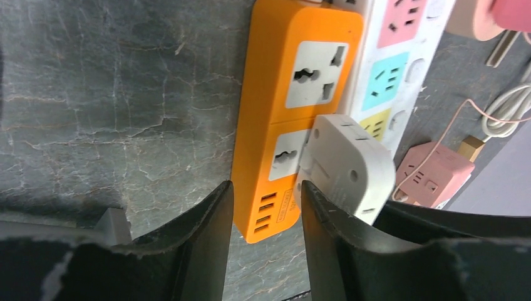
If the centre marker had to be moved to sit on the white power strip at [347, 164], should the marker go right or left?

right

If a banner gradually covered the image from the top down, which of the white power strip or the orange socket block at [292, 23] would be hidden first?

the orange socket block

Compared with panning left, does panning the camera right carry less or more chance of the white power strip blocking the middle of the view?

more

